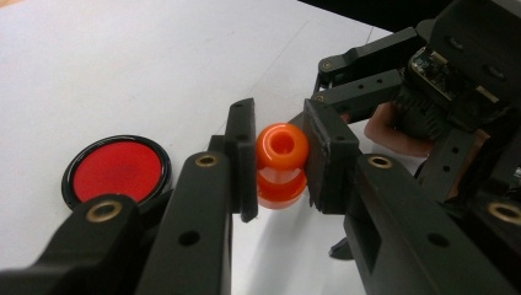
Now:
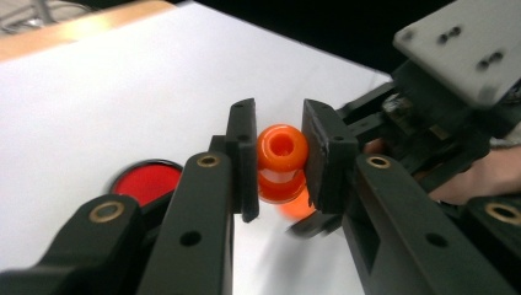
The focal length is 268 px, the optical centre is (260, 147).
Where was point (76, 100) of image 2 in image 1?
[28, 71]
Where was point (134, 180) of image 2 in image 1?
[98, 160]
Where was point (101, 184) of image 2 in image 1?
[61, 167]
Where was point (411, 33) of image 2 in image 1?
moved
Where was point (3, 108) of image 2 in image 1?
out of view
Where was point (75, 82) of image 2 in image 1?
[26, 51]
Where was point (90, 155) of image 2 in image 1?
[47, 134]
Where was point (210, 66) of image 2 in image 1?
[185, 26]
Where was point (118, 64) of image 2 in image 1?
[78, 27]
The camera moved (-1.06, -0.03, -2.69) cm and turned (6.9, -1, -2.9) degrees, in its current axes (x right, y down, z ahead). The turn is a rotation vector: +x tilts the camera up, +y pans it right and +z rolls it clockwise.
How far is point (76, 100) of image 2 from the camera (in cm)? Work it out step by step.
Match in image 1: (28, 71)
Lens distortion: small
Without the rotation = (28, 71) rotated by (-6.9, 1, 2.9) degrees = (46, 95)
Disparity in x = 46 - 76 = -30 px
Pixels from centre = 46 - 260 = -214 px
Depth = (focal length * move right - pixels from centre * move ahead) / disparity = (268 * (-1.06) - (-214) * (-2.69)) / (-30) = (-284.08 - 575.66) / (-30) = -859.74 / (-30) = 28.7 cm
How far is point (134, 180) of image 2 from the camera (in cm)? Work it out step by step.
Match in image 1: (98, 160)
Lens distortion: small
Without the rotation = (98, 160) rotated by (-6.9, 1, 2.9) degrees = (101, 184)
Disparity in x = 101 - 134 = -33 px
Pixels from centre = 101 - 260 = -159 px
Depth = (focal length * move right - pixels from centre * move ahead) / disparity = (268 * (-1.06) - (-159) * (-2.69)) / (-33) = (-284.08 - 427.71) / (-33) = -711.79 / (-33) = 21.6 cm
